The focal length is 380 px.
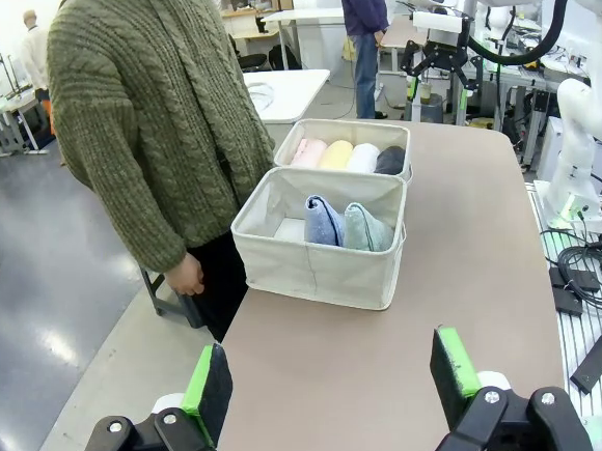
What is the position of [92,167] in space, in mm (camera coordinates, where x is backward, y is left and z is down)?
(-536, 332, -96)

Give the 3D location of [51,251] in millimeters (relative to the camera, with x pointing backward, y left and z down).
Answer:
(-2275, 1780, 171)

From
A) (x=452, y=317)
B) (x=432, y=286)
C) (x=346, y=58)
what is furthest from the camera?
(x=346, y=58)

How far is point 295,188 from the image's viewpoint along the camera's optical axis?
2.589 feet

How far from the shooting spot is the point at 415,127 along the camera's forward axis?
1137mm

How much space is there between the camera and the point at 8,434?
1233 mm

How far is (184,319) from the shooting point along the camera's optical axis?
1747 millimetres

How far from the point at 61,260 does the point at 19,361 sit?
31.44 inches

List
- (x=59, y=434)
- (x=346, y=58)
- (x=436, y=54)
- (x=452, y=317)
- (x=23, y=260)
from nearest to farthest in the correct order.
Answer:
(x=436, y=54) → (x=452, y=317) → (x=59, y=434) → (x=23, y=260) → (x=346, y=58)

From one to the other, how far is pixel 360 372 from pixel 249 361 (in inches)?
7.15

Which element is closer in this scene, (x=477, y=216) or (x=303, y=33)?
(x=477, y=216)

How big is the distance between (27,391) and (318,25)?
12.985 feet

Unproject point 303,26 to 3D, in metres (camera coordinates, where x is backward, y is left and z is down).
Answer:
(-3.584, -0.038, -2.094)

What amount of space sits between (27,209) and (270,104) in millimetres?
2729

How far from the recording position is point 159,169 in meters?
0.644

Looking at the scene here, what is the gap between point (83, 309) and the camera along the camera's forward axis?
184.3cm

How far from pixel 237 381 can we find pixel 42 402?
5.105 ft

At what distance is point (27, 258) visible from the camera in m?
2.241

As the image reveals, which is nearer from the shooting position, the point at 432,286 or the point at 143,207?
the point at 143,207

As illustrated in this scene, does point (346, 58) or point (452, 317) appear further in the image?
point (346, 58)

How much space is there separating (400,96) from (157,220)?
3273mm

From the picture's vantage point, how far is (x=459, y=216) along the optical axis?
803mm

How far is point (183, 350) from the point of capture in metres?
1.609
